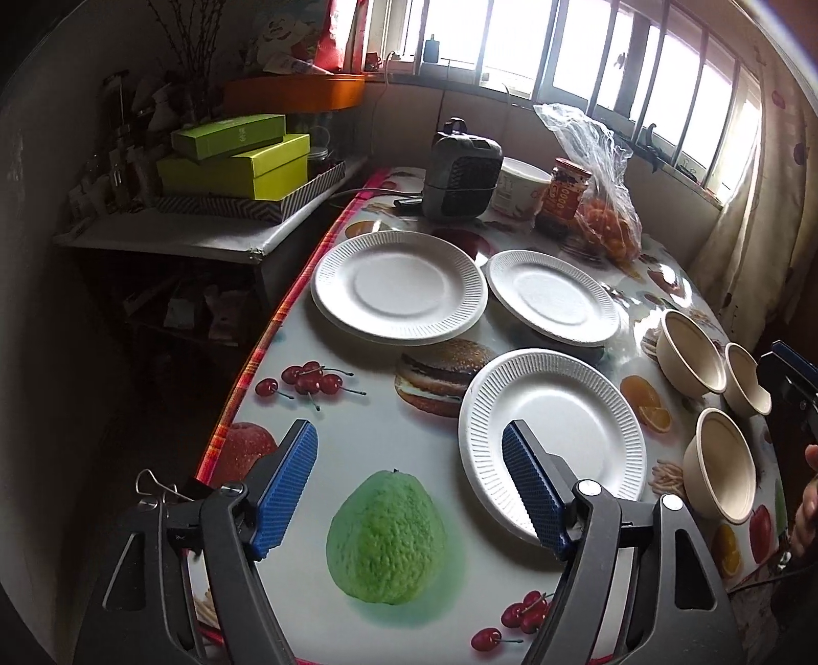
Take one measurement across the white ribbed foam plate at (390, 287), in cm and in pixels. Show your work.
True span ≈ 17.5 cm
Opposite edges: (311, 288), (486, 288)
Span in the image = 486 - 311 = 175 px
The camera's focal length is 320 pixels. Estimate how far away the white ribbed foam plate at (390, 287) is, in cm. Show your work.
Depth = focal length · true span / span in the image = 320 · 17.5 / 175 = 32.0 cm
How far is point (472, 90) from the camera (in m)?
0.54
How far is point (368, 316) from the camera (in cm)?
28.5
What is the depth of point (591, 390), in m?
0.26
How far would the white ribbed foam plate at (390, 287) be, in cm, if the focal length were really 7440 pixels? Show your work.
Depth = focal length · true span / span in the image = 7440 · 17.5 / 175 = 744.0 cm
